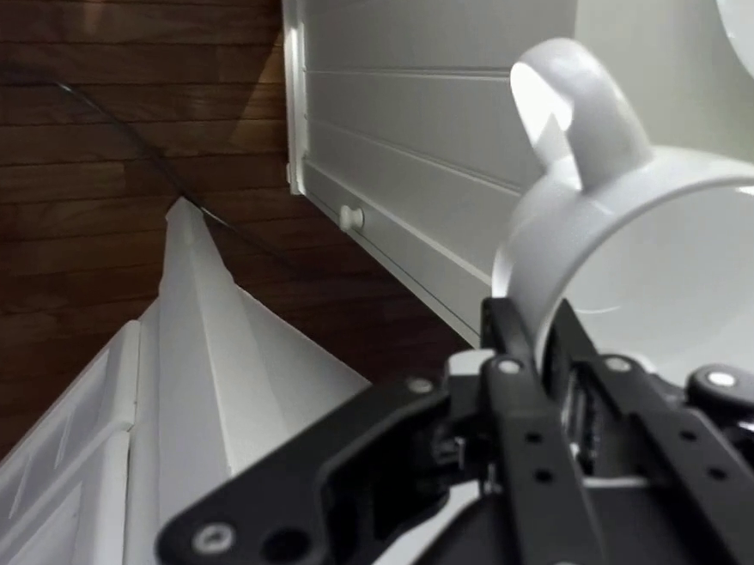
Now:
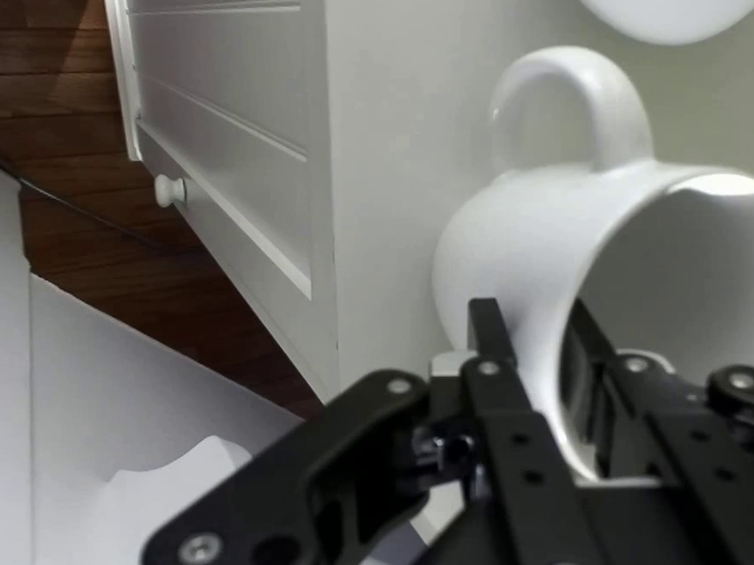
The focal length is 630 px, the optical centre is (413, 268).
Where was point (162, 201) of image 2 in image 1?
[344, 226]
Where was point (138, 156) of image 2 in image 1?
[301, 190]
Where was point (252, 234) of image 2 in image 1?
[441, 252]
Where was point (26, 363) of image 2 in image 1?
[255, 347]
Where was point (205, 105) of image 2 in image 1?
[393, 148]
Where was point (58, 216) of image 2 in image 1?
[227, 240]
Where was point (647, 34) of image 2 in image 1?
out of view
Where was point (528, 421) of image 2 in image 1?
on the gripper
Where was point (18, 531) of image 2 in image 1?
hidden
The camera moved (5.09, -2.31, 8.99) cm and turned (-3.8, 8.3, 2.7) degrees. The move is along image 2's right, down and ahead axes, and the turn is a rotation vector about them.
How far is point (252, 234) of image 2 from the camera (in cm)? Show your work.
In image 1: (441, 252)
Lens distortion: small
With the camera's turn undone = (441, 252) rotated by (3.8, -8.3, -2.7) degrees = (348, 211)
Disparity in x = 348 - 252 = 96 px
Pixels from centre = 348 - 413 = -65 px
Depth = (focal length × move right - pixels from centre × move ahead) / disparity = (630 × 5.09 - (-65) × 8.99) / 96 = (3206.7 - (-584.35)) / 96 = 3791.05 / 96 = 39.5 cm
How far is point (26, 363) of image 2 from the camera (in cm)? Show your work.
In image 1: (255, 347)
Lens distortion: small
With the camera's turn undone = (255, 347) rotated by (3.8, -8.3, -2.7) degrees = (158, 317)
Disparity in x = 158 - 26 = 132 px
Pixels from centre = 158 - 413 = -255 px
Depth = (focal length × move right - pixels from centre × move ahead) / disparity = (630 × 5.09 - (-255) × 8.99) / 132 = (3206.7 - (-2292.45)) / 132 = 5499.15 / 132 = 41.7 cm
